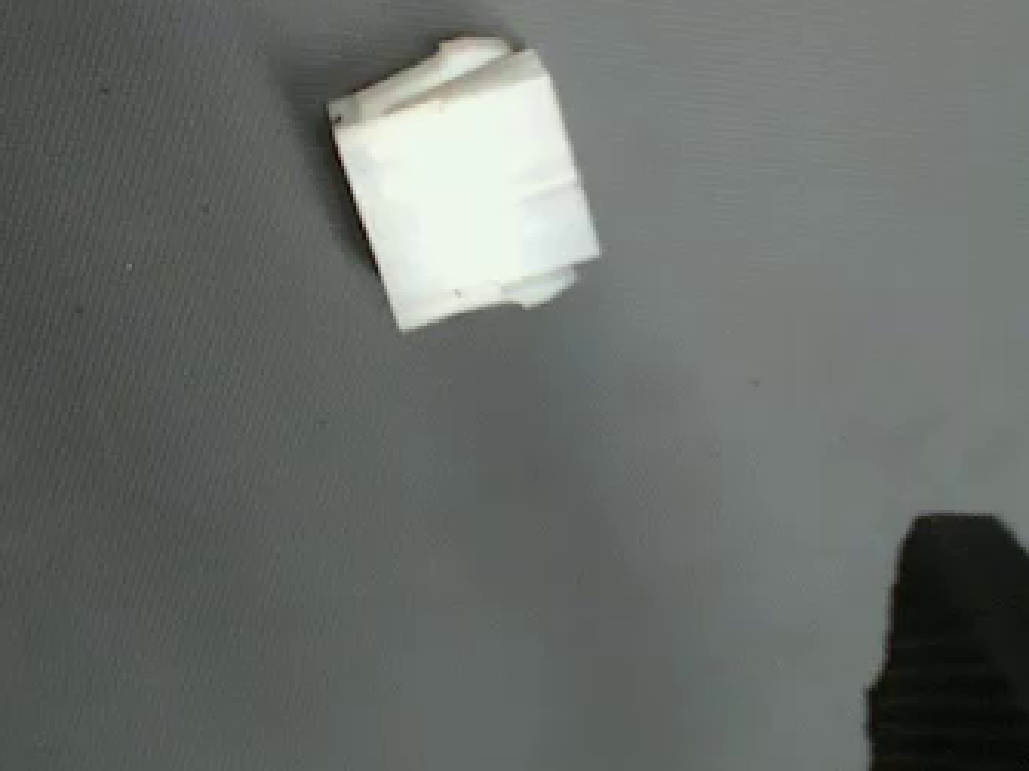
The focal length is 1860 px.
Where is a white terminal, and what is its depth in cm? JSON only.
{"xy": [456, 148], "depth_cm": 19.0}
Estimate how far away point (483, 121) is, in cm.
19.0
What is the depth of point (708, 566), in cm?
21.6
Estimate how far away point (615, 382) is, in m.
0.21
